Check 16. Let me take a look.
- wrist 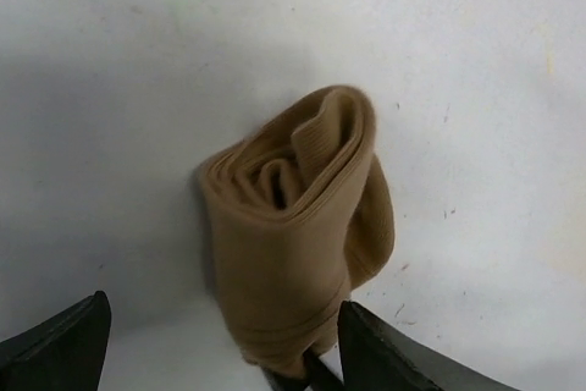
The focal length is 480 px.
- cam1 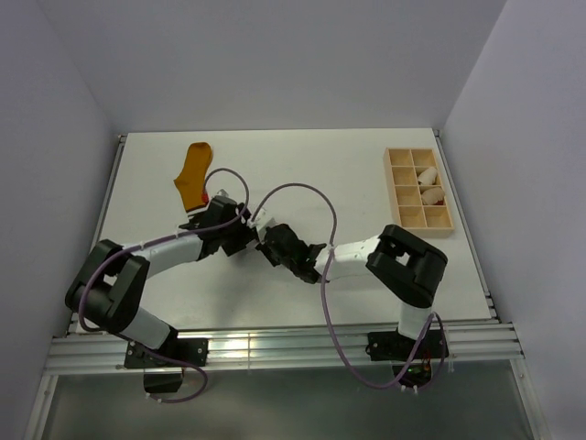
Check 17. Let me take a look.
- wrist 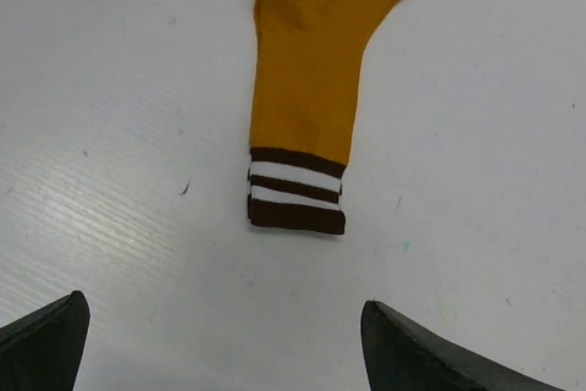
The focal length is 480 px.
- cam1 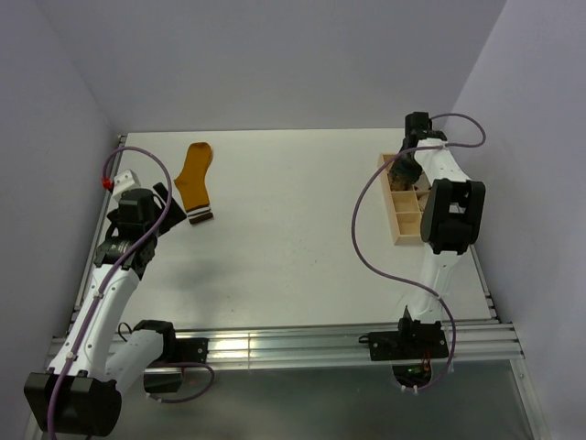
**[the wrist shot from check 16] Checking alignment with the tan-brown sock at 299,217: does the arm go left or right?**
Right.

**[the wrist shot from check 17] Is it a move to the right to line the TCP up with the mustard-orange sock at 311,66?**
yes

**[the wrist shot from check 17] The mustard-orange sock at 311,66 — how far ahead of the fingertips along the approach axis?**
About 10.0 in, forward only.

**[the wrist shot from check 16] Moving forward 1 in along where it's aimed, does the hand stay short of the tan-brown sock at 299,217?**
no

